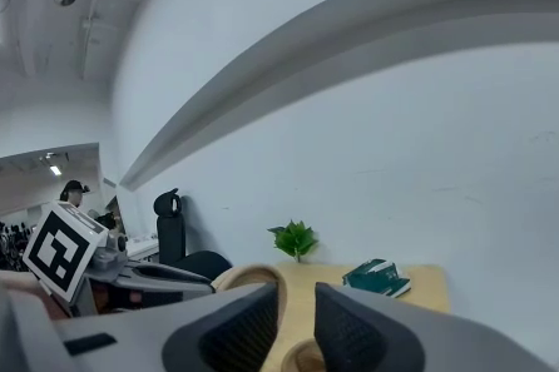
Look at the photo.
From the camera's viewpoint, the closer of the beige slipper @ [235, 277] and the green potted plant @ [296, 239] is the beige slipper.
